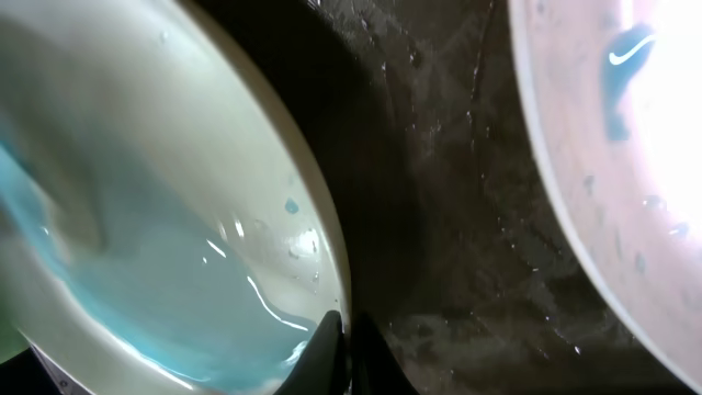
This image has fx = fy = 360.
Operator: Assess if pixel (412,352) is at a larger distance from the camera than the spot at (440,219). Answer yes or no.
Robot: yes
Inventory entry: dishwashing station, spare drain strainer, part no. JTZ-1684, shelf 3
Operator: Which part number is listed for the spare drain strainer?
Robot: JTZ-1684
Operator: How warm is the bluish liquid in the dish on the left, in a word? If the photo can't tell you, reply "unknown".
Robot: Unknown
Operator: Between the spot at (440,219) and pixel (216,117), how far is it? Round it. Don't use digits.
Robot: six centimetres
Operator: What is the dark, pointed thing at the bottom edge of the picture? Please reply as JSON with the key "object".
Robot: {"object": "gripper tips"}
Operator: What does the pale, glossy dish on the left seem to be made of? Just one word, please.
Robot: Ceramic
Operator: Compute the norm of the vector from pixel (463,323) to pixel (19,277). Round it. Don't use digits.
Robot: eighteen centimetres
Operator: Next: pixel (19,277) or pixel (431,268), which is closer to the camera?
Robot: pixel (431,268)
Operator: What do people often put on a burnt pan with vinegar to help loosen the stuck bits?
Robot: Baking soda
